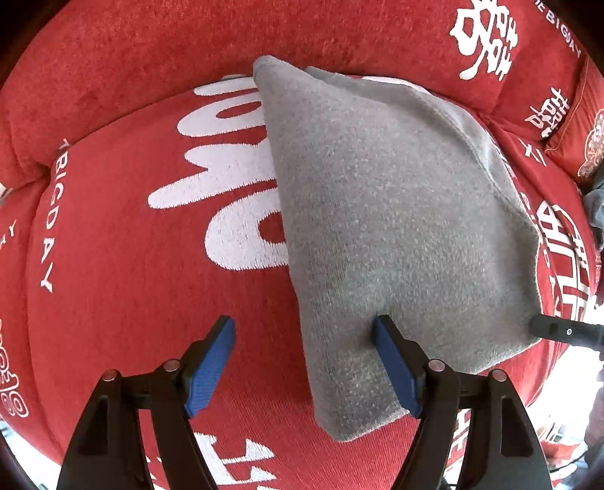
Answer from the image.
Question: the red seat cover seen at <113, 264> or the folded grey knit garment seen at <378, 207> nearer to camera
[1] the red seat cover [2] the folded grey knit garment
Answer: [2] the folded grey knit garment

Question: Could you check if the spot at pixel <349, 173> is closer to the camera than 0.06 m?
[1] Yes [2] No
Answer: [2] No

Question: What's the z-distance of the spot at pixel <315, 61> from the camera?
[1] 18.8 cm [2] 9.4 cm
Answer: [1] 18.8 cm

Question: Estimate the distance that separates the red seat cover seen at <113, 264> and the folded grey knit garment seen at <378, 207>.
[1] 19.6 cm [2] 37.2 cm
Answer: [1] 19.6 cm

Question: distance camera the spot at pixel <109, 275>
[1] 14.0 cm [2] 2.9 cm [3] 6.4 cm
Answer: [1] 14.0 cm

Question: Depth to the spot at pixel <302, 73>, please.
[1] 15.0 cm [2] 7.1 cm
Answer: [1] 15.0 cm

